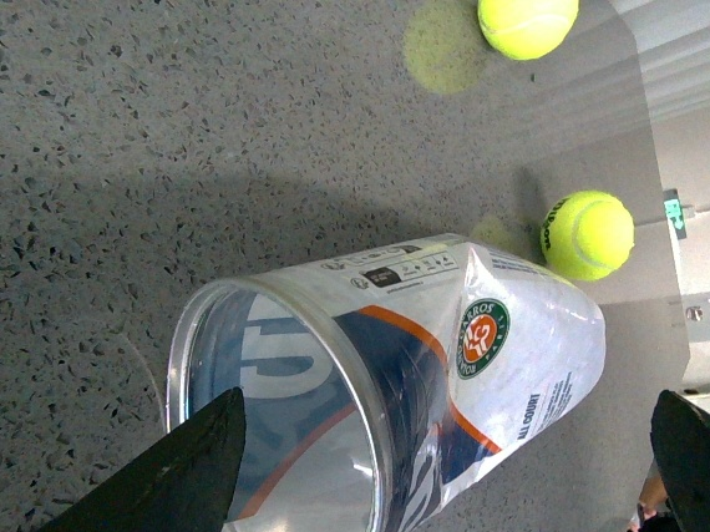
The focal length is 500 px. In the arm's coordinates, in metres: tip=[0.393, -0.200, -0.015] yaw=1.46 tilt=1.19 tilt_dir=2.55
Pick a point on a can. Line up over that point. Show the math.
Can: pixel (378, 422)
Going straight down, the gripper lands at: (394, 418)
Offset right in the image ≈ -0.006 m
Offset up in the image ≈ -0.003 m
Image right, in the arm's axes = (cos(yaw), sin(yaw)) = (cos(1.46), sin(1.46)) = (0.111, 0.994)
Image up, in the arm's axes = (-sin(yaw), cos(yaw)) = (-0.994, 0.111)
Move = offset right · image right + offset up · image up = -0.006 · (0.111, 0.994) + (-0.003) · (-0.994, 0.111) = (0.002, -0.006) m
Goal = tip + move = (0.393, -0.200) + (0.002, -0.006) = (0.395, -0.206) m
Distance to move = √(0.002² + (-0.006)²) = 0.006 m
Lined up already (within 0.02 m)? 0.006 < 0.02, so yes
